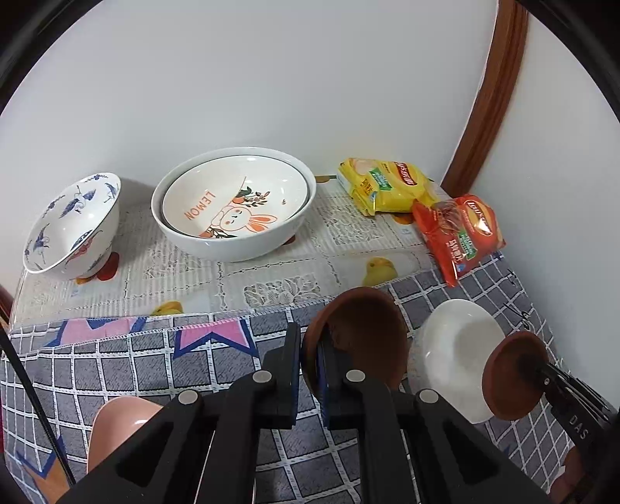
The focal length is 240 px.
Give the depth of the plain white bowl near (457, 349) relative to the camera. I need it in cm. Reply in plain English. The plain white bowl near (457, 349) has a depth from the camera of 20.8 cm.
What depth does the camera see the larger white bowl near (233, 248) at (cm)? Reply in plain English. The larger white bowl near (233, 248) sits 21.5 cm from the camera.
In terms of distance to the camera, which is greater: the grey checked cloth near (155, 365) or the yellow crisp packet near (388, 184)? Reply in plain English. Comparing the yellow crisp packet near (388, 184) and the grey checked cloth near (155, 365), the more distant object is the yellow crisp packet.
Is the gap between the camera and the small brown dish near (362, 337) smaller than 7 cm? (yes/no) no
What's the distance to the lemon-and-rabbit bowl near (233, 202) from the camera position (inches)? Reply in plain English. Looking through the camera, the lemon-and-rabbit bowl near (233, 202) is about 12.4 in away.
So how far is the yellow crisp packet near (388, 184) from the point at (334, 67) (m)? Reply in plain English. The segment joining the yellow crisp packet near (388, 184) and the point at (334, 67) has a length of 0.204 m.
